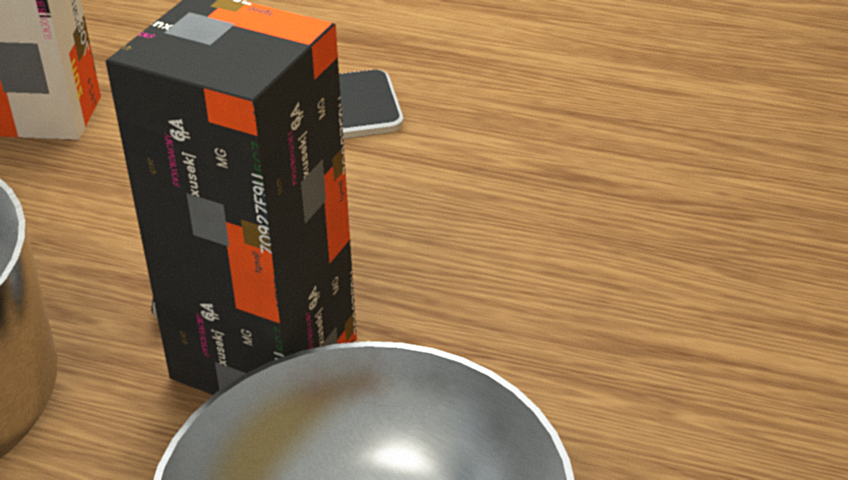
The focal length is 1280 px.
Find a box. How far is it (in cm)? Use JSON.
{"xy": [238, 184], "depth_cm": 57.0}
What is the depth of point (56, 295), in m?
0.74
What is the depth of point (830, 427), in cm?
65.7
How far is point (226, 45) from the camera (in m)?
0.57
